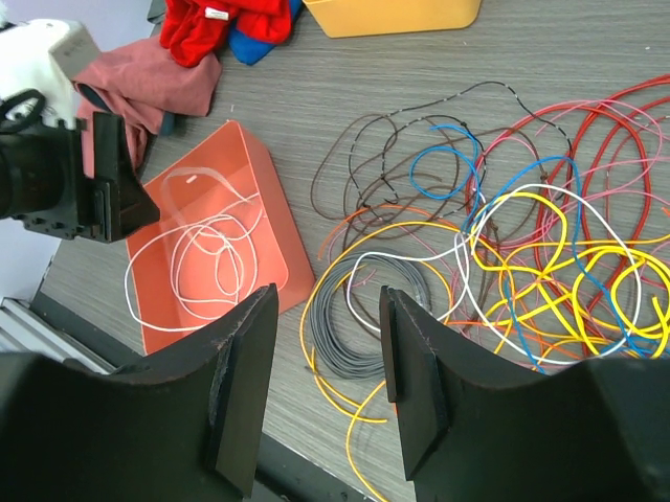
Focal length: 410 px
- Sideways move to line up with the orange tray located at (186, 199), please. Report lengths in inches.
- left: 7.3 in
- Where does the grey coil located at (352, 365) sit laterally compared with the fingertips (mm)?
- right: 17 mm
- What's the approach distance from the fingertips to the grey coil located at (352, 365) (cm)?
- 7.9 cm
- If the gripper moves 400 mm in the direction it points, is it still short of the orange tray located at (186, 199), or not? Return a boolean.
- false
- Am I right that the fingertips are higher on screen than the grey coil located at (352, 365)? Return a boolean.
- true
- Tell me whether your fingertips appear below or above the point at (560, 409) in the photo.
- above
